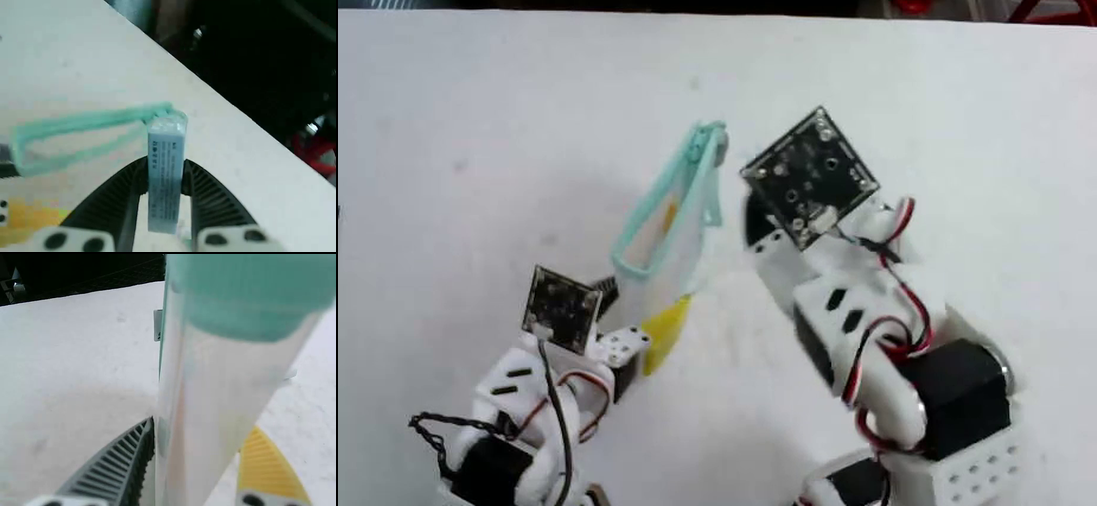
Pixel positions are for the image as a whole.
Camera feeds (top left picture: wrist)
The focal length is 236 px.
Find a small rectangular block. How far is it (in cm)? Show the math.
Pixel: (166, 157)
Opposite edges: (148, 174), (181, 176)
Size in pixels = √((181 − 148)² + (176 − 174)²) = 33 px
Real size ≈ 1.8 cm
Depth = focal length × real size ÷ size in pixels = 236 × 1.8 ÷ 33 = 12.9 cm
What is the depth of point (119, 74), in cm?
47.6
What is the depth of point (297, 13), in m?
0.519
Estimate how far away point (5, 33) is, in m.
0.438
